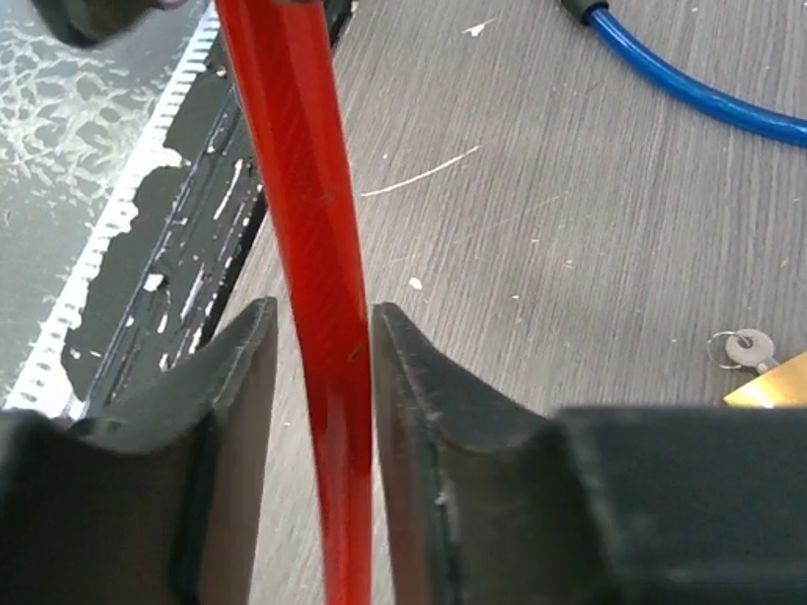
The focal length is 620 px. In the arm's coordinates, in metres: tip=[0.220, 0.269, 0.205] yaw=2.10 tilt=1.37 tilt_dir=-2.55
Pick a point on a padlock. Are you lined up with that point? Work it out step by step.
Padlock: at (804, 381)
Where the gripper would land, going straight down: (441, 445)
Error right in the image ≈ 0.159 m
Error up in the image ≈ 0.012 m
Image right, in the arm's axes = (cos(yaw), sin(yaw)) = (cos(2.10), sin(2.10)) = (-0.505, 0.863)
Image up, in the arm's axes = (-sin(yaw), cos(yaw)) = (-0.863, -0.505)
Move = error right × image right + error up × image up = 0.159 × (-0.505, 0.863) + 0.012 × (-0.863, -0.505) = (-0.091, 0.131) m
Target = tip + move = (0.220, 0.269) + (-0.091, 0.131) = (0.129, 0.400) m
Distance to move = √((-0.091)² + 0.131²) = 0.160 m
Lined up (within 0.02 m)? 0.160 ≥ 0.02, so no
